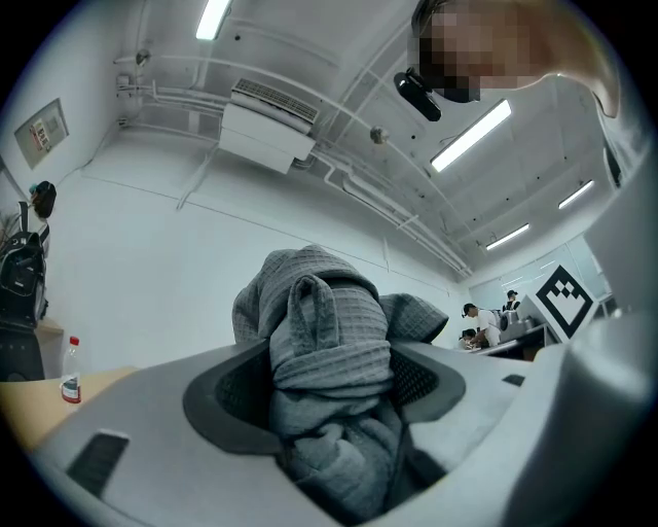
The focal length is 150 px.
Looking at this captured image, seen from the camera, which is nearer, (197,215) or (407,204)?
(197,215)

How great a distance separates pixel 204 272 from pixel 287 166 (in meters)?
1.430

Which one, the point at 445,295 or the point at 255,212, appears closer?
the point at 255,212

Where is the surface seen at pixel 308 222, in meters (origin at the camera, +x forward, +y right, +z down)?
(1.882, -0.240, -0.504)

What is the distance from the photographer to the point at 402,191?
2.293 meters

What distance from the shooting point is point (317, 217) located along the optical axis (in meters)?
1.987

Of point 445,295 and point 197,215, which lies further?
point 445,295

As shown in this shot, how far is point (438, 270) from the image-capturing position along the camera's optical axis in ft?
11.708

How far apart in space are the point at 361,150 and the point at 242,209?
199.6cm

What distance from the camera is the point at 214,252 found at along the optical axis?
1154 mm

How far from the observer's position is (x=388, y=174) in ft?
8.212

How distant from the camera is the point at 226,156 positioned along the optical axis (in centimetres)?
161.3

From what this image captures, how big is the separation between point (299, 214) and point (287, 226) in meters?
0.312

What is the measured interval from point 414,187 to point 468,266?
3.334m

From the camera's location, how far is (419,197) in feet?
9.511

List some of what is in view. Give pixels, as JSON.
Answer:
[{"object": "cloth", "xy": [327, 341]}]

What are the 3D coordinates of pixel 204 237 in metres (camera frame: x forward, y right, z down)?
(1.144, -1.087, -0.230)

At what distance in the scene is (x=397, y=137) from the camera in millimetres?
1881
